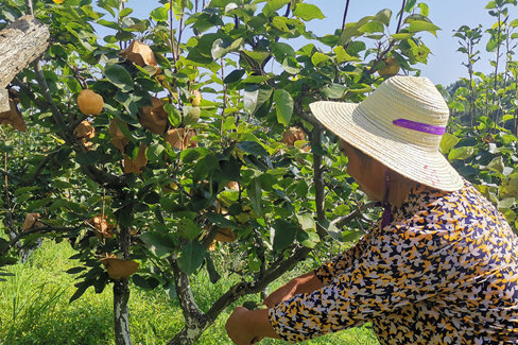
camera-to-straw hat seen at (397, 128) distance	1.45 m
sensor-to-hat brim seen at (387, 145) distance	1.42 m
line length the straw hat seen at (397, 128) to the hat brim seen at (387, 145)	0.06 m
